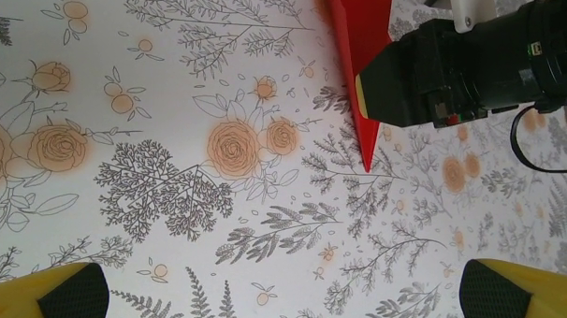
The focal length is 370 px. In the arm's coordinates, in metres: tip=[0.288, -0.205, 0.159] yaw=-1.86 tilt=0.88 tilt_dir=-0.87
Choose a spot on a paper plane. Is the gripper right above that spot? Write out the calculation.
Paper plane: pixel (356, 22)
Spot straight below the gripper: (145, 256)
Offset right in the image ≈ 0.167 m
Offset up in the image ≈ 0.198 m
Image right, in the arm's axes = (cos(yaw), sin(yaw)) = (cos(-1.86), sin(-1.86)) = (-0.285, -0.958)
Image up, in the arm's axes = (-sin(yaw), cos(yaw)) = (0.958, -0.285)
Move = offset right × image right + offset up × image up = 0.167 × (-0.285, -0.958) + 0.198 × (0.958, -0.285) = (0.142, -0.216) m
New position = tip + move = (0.288, -0.205) + (0.142, -0.216) = (0.430, -0.421) m
Distance to move = √(0.142² + (-0.216)²) = 0.258 m
Lined up (within 0.02 m)? 0.258 ≥ 0.02, so no
